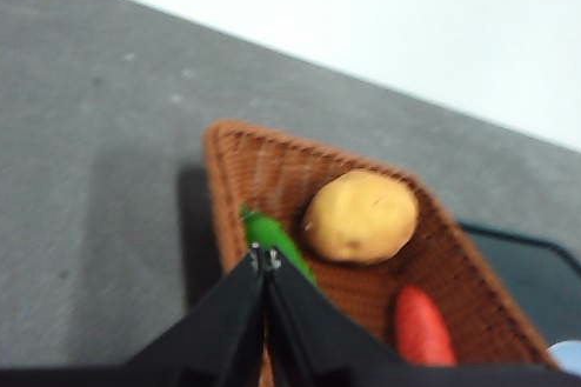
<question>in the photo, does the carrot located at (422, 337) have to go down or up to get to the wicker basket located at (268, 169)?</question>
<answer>up</answer>
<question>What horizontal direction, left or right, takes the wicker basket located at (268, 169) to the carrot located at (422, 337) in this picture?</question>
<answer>right</answer>
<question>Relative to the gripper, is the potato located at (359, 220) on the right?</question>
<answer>yes</answer>
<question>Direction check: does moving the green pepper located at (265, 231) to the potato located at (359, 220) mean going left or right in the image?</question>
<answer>right</answer>
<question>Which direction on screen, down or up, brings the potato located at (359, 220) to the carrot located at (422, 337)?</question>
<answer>down</answer>
